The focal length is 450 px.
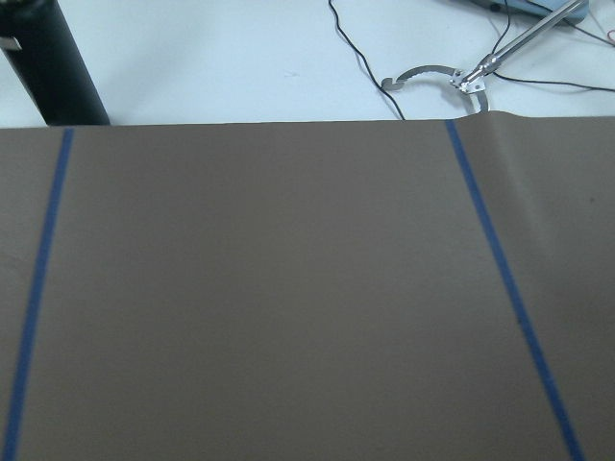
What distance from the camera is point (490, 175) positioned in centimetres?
45.8

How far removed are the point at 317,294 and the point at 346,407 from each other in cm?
9.3

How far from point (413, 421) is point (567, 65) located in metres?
0.667

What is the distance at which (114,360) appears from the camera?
1.120 feet

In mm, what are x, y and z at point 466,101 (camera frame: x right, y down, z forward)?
(235, -196, 662)

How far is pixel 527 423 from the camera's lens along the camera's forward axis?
13.19 inches

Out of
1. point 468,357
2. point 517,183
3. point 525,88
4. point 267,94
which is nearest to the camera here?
point 468,357

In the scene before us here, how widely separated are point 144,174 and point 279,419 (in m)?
0.259

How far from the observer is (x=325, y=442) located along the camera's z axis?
32.1cm

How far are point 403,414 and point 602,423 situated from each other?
0.153 m

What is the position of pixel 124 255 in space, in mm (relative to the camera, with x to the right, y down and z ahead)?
(-159, 20, 387)

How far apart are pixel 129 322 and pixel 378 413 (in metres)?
0.206

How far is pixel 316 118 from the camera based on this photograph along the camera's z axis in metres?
0.626

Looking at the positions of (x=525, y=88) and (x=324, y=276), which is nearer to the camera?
(x=324, y=276)

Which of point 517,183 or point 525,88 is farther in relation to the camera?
point 525,88

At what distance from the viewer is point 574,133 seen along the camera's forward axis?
49.8cm

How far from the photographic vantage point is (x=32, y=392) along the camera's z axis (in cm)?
32.6

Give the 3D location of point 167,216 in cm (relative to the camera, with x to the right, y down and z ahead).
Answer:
(-12.9, -1.5, 41.0)

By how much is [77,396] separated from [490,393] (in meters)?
0.311

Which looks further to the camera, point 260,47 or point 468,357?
point 260,47

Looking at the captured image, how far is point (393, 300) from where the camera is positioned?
381 millimetres

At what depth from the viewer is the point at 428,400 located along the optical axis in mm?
340

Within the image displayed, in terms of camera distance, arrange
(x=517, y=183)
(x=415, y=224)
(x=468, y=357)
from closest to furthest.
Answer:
(x=468, y=357) → (x=415, y=224) → (x=517, y=183)
